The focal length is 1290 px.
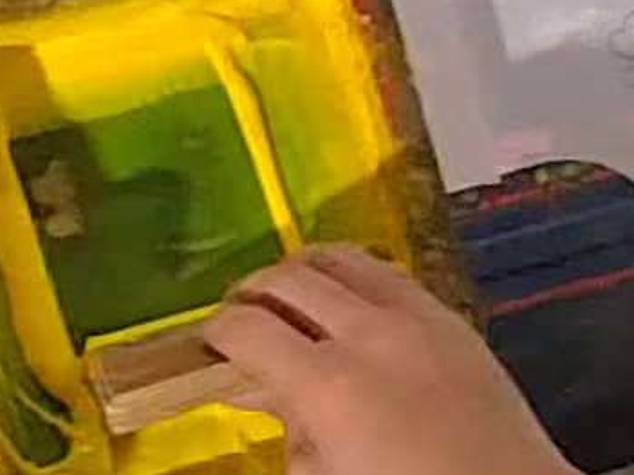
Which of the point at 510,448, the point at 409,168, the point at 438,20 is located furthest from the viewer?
the point at 438,20

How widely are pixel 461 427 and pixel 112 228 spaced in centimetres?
20.2

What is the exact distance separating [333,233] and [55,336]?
12.8cm

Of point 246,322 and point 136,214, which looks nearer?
point 246,322

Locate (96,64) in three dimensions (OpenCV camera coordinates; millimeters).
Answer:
(-95, -75, 560)

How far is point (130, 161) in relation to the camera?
557mm

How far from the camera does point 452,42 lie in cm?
58.5

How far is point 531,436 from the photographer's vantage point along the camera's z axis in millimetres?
436

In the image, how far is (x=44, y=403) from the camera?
542 mm

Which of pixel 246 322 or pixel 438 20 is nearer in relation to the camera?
pixel 246 322

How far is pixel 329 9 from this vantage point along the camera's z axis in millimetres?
568

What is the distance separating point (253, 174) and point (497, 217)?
110mm

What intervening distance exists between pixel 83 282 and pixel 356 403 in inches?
7.12

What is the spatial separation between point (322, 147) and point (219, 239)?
0.061 metres

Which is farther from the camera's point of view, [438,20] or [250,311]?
[438,20]

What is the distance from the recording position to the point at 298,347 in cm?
42.1

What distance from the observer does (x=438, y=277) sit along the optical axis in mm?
529

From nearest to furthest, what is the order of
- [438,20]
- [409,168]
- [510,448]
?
1. [510,448]
2. [409,168]
3. [438,20]

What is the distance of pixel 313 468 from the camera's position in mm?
422

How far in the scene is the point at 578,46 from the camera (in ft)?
1.950

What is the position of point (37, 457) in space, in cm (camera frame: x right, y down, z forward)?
(-11.8, 9.3, 53.6)

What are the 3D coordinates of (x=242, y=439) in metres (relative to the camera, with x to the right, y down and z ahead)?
(-0.031, 0.085, 0.536)

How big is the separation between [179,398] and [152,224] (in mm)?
140
